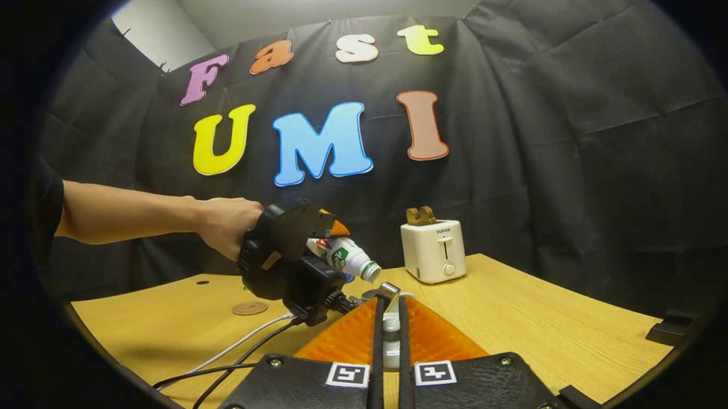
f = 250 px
camera range to the spot at pixel x=305, y=134:
83.4 cm
camera-to-coaster distance:
47.7 cm
pixel of the cream toaster:
x=434, y=251
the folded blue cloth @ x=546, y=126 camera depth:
not in the image
the wooden table @ x=540, y=333-the spot at pixel x=440, y=48 closer to camera:
the wooden table @ x=540, y=333
